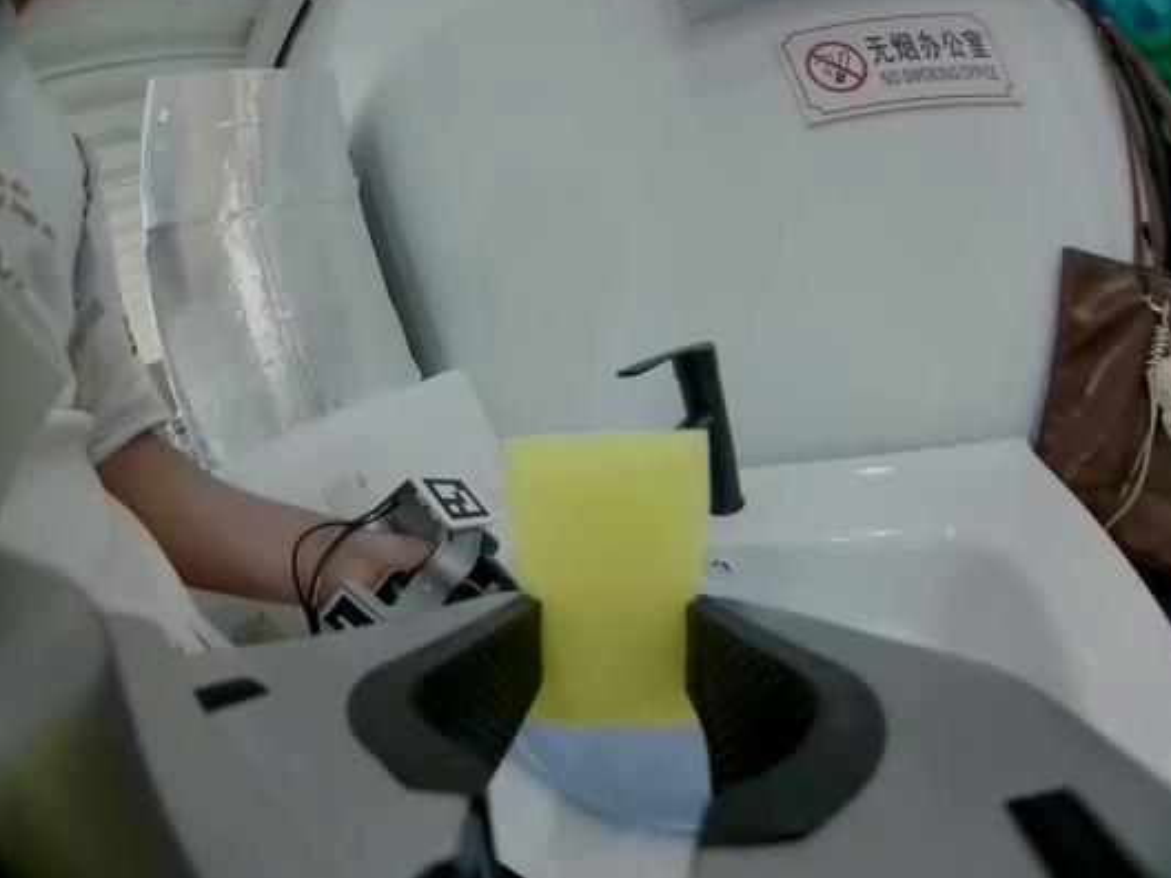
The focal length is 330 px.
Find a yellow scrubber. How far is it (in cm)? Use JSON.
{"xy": [608, 515], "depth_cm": 10.2}
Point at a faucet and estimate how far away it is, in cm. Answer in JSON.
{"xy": [697, 364], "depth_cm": 28.9}
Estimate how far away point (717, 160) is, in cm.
29.6
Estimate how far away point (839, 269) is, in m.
0.289
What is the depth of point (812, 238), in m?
0.289
